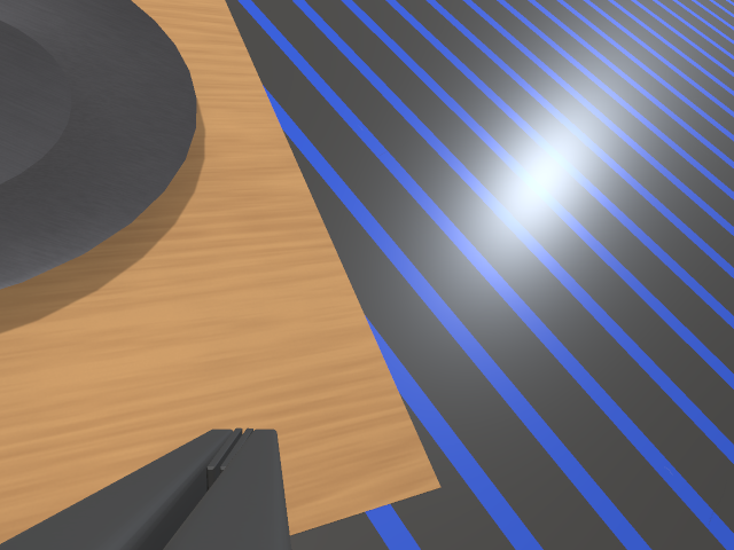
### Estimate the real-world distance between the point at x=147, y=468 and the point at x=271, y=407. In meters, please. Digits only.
0.104

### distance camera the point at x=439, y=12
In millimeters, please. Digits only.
454

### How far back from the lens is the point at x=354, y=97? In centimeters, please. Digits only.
34.8

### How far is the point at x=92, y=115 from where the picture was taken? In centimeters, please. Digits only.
26.4

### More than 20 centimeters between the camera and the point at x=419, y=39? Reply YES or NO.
YES

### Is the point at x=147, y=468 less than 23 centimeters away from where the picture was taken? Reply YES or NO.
YES

